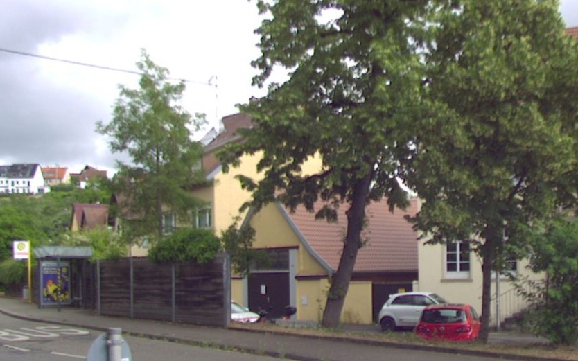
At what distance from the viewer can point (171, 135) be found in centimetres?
2223

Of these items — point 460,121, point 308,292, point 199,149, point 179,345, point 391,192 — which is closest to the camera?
point 460,121

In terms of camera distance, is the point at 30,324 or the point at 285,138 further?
the point at 30,324

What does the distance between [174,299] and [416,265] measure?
18.7 meters

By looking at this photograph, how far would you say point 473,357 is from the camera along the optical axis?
39.4 feet

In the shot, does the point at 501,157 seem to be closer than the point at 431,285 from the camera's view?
Yes

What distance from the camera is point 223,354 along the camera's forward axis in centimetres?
1417

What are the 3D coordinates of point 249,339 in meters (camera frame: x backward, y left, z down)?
(-15.98, 0.92, 3.61)

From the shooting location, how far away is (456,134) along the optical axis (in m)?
11.9

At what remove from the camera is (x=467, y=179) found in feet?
40.1

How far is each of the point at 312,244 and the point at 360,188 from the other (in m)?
14.9

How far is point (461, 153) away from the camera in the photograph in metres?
12.1

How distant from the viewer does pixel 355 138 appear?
54.0 ft

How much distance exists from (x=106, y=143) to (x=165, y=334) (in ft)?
25.5

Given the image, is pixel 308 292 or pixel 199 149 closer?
pixel 199 149

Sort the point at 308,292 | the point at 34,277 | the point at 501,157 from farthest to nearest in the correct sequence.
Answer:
the point at 34,277
the point at 308,292
the point at 501,157

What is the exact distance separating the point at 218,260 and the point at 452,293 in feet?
43.4

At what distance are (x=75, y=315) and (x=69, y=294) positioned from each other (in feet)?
19.9

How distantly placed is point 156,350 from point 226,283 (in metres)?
3.94

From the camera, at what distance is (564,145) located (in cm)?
1158

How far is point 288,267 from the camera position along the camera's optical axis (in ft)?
110

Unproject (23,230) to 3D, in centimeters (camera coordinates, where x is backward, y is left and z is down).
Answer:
(-5909, 2198, 412)

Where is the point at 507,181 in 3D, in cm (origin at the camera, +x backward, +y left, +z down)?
(-1222, -392, 2)
